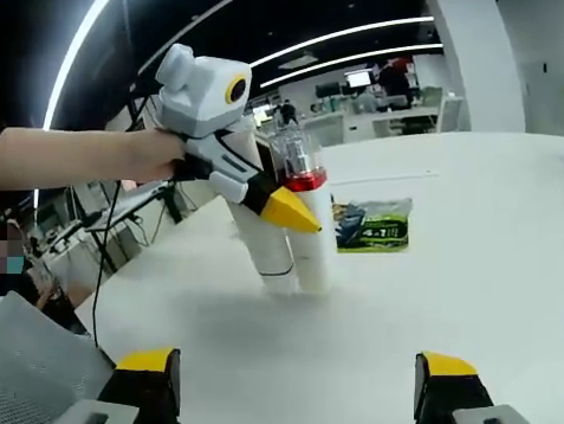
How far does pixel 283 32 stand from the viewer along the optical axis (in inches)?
151.67

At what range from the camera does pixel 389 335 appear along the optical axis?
183 mm

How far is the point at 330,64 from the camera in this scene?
17.019 feet

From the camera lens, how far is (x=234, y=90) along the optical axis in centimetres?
19.4

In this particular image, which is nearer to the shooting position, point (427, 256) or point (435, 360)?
point (435, 360)

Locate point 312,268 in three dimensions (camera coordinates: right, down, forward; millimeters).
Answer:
(30, 55, 239)

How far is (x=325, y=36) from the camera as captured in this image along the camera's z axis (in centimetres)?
425.2

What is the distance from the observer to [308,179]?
20.0 centimetres

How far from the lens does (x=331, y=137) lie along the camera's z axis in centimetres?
200.0

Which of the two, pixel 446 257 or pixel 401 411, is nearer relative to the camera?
pixel 401 411

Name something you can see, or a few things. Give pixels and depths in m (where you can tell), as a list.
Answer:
- white table (509,287)
- mesh chair (24,380)
- bottle (308,245): 0.227 m

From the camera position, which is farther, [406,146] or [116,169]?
[406,146]

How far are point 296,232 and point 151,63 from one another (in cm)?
460.9

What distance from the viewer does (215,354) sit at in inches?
8.73

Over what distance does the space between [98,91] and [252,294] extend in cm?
86.2

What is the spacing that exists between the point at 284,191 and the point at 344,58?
621.6 cm

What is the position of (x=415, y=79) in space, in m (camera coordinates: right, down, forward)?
(3.052, -3.172, 4.625)

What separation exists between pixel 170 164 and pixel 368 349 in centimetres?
25.7
